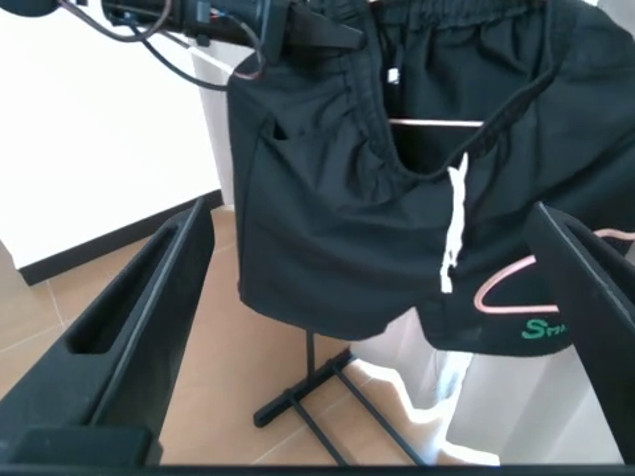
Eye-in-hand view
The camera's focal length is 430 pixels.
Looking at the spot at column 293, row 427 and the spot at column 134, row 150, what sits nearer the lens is the spot at column 293, row 427.
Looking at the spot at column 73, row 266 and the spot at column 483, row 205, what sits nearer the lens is the spot at column 483, row 205.
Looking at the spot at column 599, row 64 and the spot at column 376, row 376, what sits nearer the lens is the spot at column 599, row 64.
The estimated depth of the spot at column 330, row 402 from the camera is 128 cm.
